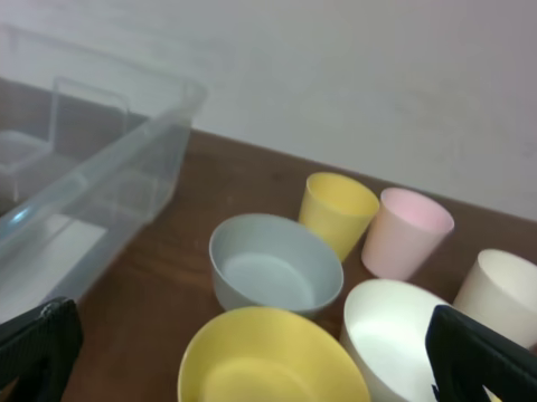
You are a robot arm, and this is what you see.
Operator: If the yellow cup seen at [347, 218] switched sides relative to the gripper, would it end up on the camera's right?
Robot: no
Operator: If only the left half of the picture were blacked out, would the pink cup seen at [412, 225] be mostly blacked out too?
Robot: no
